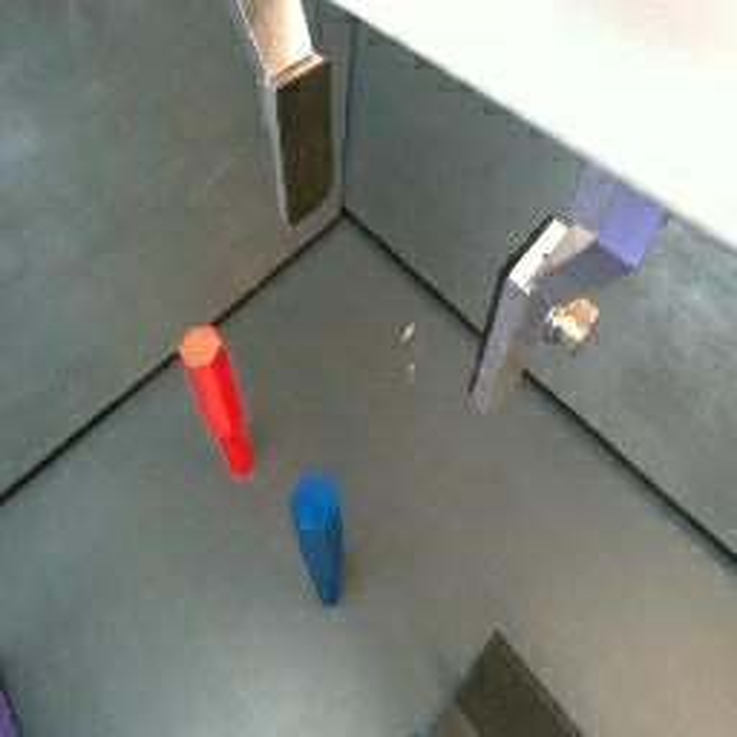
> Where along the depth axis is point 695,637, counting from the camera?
It's 27 centimeters away.
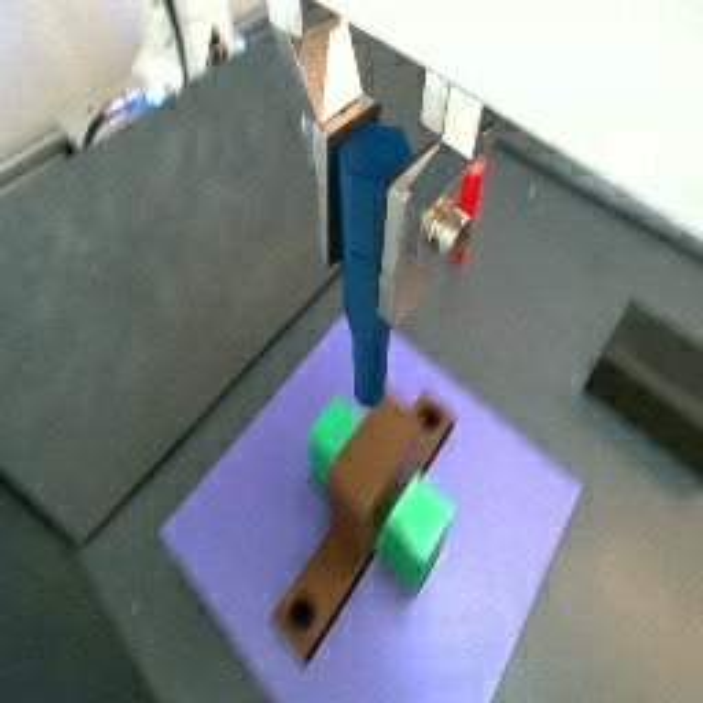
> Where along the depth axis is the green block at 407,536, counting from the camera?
It's 26 centimeters away.
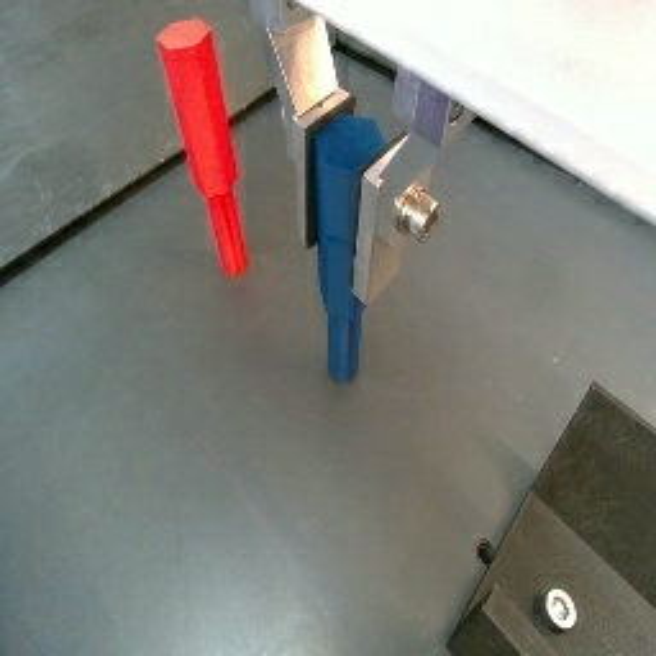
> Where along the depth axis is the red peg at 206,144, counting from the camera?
It's 18 centimeters away.
